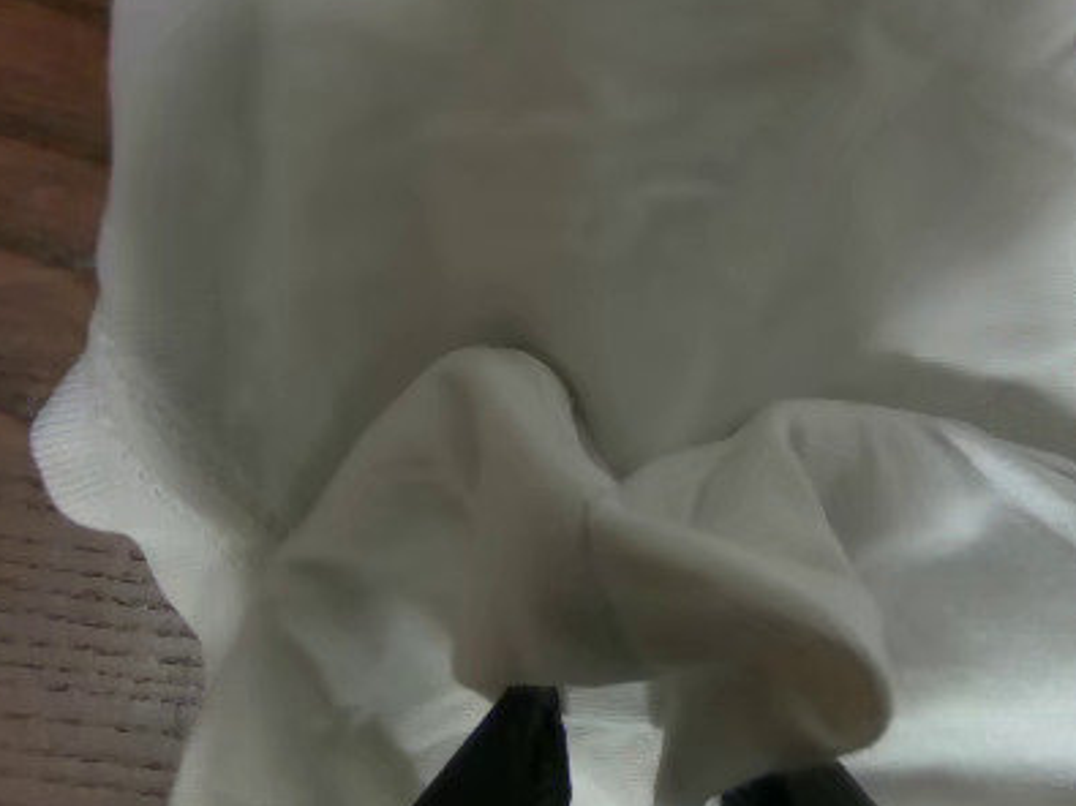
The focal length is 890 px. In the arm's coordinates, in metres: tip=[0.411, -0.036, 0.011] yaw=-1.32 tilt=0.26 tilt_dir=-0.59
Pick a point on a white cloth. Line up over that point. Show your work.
White cloth: at (864, 178)
Going straight down, the gripper lands at: (626, 688)
Gap right in the image ≈ 0.031 m
Gap up in the image ≈ 0.056 m
Image right, in the arm's axes = (cos(yaw), sin(yaw)) = (cos(-1.32), sin(-1.32)) = (0.248, -0.969)
Image up, in the arm's axes = (-sin(yaw), cos(yaw)) = (0.969, 0.248)
Move = gap right × image right + gap up × image up = 0.031 × (0.248, -0.969) + 0.056 × (0.969, 0.248) = (0.062, -0.016) m
Target = tip + move = (0.411, -0.036) + (0.062, -0.016) = (0.473, -0.052) m
Distance to move = √(0.062² + (-0.016)²) = 0.064 m
Already lined up (within 0.02 m)? 0.064 ≥ 0.02, so no
